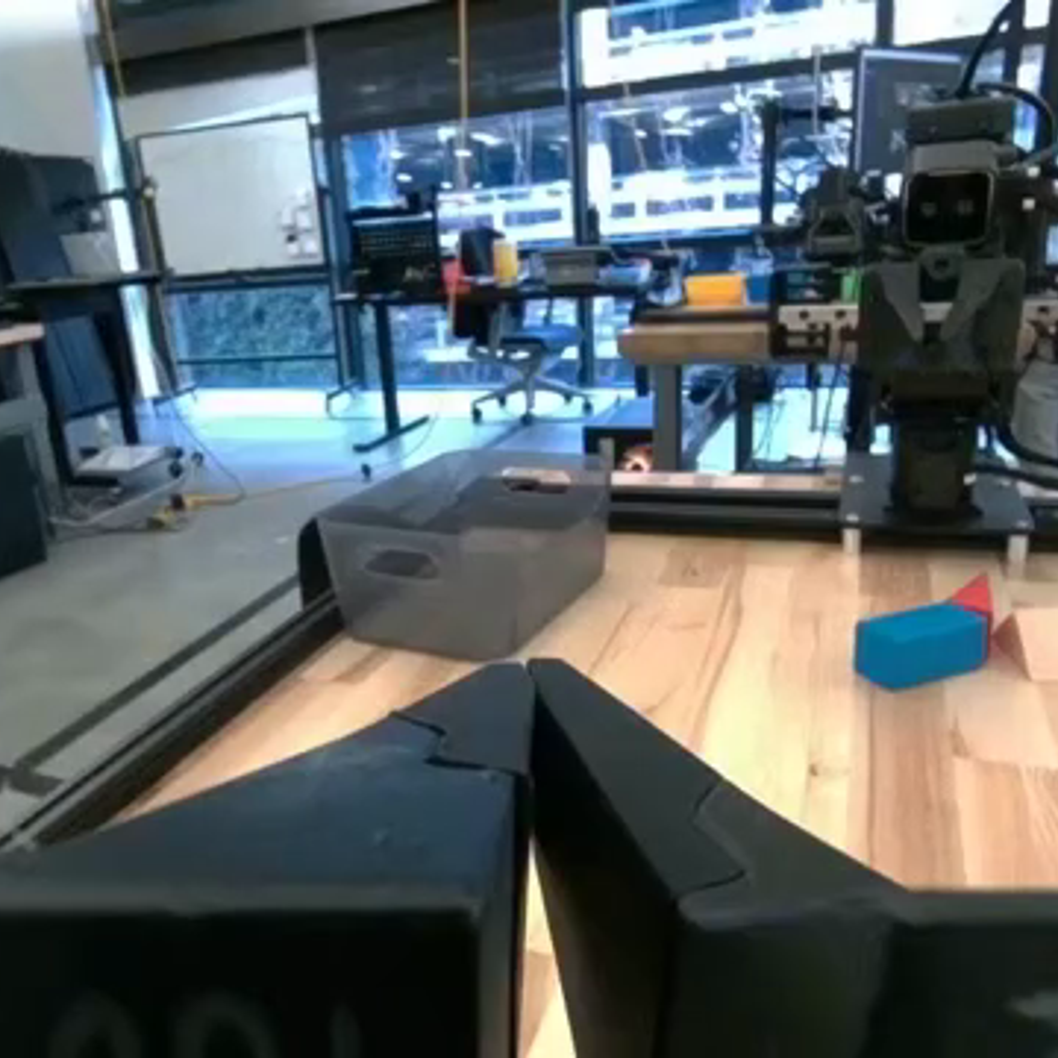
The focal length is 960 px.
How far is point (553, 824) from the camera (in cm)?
8.8
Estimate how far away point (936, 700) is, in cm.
49.0
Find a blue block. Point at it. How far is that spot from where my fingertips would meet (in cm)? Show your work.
Where the fingertips would meet: at (521, 706), depth: about 11.0 cm
Blue block: at (915, 645), depth: about 50.2 cm
Forward = object depth - fingertip depth = 50.2 - 11.0 = 39.2 cm
Right of the fingertips: about 24.6 cm
Down from the fingertips: about 3.7 cm
Straight-line distance = sqrt(forward^2 + right^2 + down^2) = sqrt(39.2^2 + 24.6^2 + 3.7^2) = 46.4 cm
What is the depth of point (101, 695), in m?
2.541
